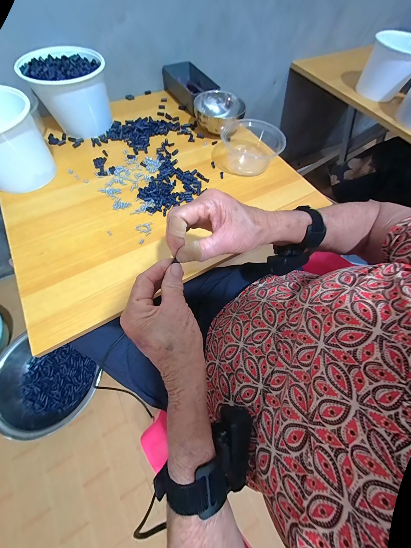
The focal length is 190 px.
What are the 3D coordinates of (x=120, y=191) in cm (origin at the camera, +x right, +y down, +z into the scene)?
(-17.6, -17.1, 39.8)

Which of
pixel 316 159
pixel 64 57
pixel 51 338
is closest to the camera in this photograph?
pixel 51 338

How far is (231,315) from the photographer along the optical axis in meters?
0.301

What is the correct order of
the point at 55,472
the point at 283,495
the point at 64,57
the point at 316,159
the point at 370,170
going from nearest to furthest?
the point at 283,495 → the point at 64,57 → the point at 55,472 → the point at 370,170 → the point at 316,159

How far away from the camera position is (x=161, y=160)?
0.443 m

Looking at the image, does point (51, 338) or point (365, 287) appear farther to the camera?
point (51, 338)

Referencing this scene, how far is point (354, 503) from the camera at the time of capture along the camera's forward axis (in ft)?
0.454

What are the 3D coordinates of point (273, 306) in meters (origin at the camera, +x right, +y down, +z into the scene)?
(0.095, 0.045, 0.270)

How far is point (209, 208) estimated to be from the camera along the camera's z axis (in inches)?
7.79

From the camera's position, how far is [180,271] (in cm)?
21.8

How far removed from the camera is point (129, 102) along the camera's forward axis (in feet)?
1.785

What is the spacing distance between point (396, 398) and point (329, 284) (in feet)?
0.387

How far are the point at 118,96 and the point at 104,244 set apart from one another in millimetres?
517

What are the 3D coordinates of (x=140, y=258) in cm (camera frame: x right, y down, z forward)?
(-11.5, -2.7, 33.9)

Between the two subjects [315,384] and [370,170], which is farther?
[370,170]

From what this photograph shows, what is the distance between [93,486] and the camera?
57.4cm

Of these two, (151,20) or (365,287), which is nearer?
(365,287)

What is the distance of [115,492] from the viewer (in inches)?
22.56

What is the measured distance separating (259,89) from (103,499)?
1.487 meters

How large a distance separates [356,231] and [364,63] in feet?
2.795

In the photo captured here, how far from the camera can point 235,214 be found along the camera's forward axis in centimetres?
20.3

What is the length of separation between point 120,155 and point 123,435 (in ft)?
2.722

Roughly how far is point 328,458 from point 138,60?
845mm
